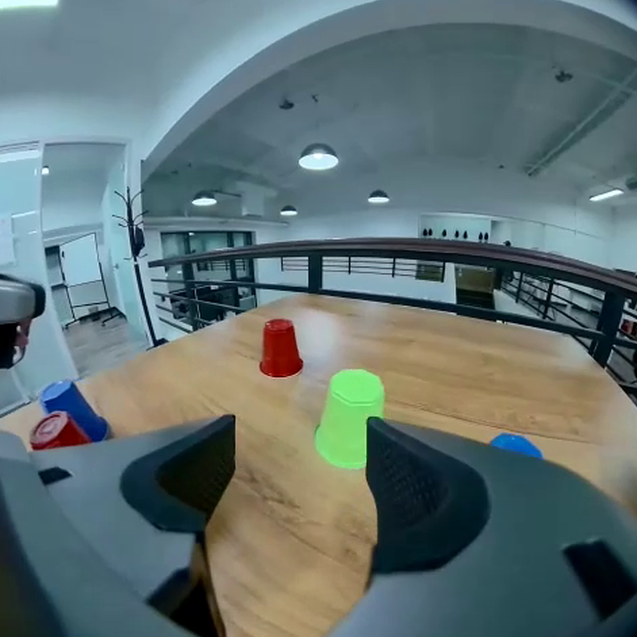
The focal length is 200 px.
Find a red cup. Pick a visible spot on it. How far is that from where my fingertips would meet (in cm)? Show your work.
Where the fingertips would meet: at (285, 418), depth ≈ 10.7 cm
Red cup: at (280, 360), depth ≈ 30.3 cm
Ahead = object depth − fingertip depth = 30.3 − 10.7 = 19.6 cm
Right of the fingertips ≈ -2.0 cm
Down from the fingertips ≈ 0.5 cm
Total distance = √(ahead² + right² + down²) = √(19.6² + (-2.0)² + 0.5²) = 19.7 cm
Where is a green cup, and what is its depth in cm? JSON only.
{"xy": [356, 392], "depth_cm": 16.2}
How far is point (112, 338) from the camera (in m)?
2.36
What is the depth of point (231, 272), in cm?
623.3
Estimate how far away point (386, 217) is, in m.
5.37
